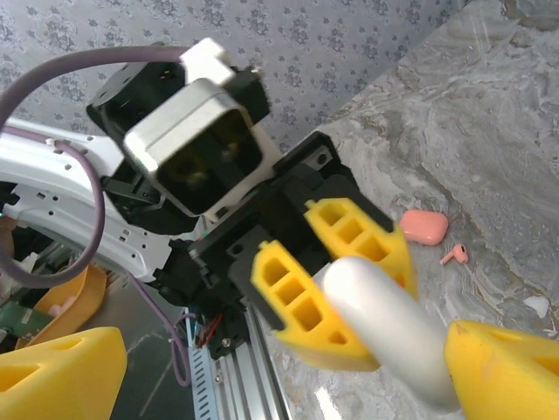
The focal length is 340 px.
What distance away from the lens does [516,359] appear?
0.07 m

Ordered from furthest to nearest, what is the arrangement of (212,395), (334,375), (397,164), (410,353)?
(397,164), (212,395), (334,375), (410,353)

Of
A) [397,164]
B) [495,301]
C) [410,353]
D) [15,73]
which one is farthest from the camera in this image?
[15,73]

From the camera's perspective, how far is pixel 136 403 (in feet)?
1.83

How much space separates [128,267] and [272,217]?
32.7cm

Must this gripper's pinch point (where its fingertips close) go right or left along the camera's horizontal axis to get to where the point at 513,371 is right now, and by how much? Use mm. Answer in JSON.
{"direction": "right", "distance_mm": 45}

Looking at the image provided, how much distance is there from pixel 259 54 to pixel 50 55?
1.228 feet

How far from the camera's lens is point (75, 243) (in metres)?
0.38

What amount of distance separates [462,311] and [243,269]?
312mm

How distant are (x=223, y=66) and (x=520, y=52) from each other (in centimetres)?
59.2

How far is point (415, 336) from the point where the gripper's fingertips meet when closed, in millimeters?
40

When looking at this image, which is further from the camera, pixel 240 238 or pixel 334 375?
pixel 334 375

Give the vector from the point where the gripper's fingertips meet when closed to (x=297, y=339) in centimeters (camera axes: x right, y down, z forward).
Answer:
(0.5, 1.3, 3.5)

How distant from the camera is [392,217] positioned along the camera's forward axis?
0.49 m

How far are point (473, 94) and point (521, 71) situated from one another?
0.07 metres

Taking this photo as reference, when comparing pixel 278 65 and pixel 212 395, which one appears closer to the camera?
pixel 212 395

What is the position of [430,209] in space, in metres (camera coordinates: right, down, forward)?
(0.202, 0.000, 0.461)

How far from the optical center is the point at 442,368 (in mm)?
96

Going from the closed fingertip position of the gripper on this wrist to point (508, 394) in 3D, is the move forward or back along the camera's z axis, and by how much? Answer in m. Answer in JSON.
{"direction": "back", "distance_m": 0.024}

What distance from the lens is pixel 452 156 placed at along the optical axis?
49.0 centimetres

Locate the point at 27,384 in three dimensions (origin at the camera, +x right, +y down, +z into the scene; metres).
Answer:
(-0.047, 0.032, 0.063)

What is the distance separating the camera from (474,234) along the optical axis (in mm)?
405

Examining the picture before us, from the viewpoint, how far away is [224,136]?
120 millimetres

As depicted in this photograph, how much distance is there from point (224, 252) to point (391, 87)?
615 mm

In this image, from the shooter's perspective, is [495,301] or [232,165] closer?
[232,165]

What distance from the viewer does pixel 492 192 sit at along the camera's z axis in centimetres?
42.4

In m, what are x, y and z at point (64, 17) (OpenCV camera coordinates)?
(-0.363, -0.320, 0.565)
